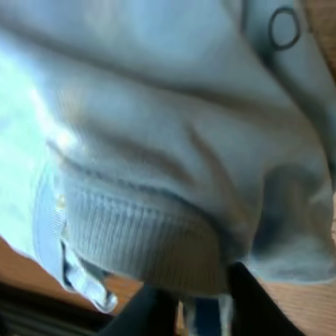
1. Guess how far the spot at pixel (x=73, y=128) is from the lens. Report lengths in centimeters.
9cm.
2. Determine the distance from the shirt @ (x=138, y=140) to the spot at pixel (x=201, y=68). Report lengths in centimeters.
4cm.
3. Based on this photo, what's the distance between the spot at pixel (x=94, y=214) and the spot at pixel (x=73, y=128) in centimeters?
3cm.
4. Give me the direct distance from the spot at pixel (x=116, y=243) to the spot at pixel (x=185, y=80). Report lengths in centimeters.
6cm.
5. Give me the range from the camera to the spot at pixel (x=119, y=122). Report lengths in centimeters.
9cm.
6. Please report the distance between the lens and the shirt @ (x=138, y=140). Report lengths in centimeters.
9cm.
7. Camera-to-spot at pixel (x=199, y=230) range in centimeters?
8cm.
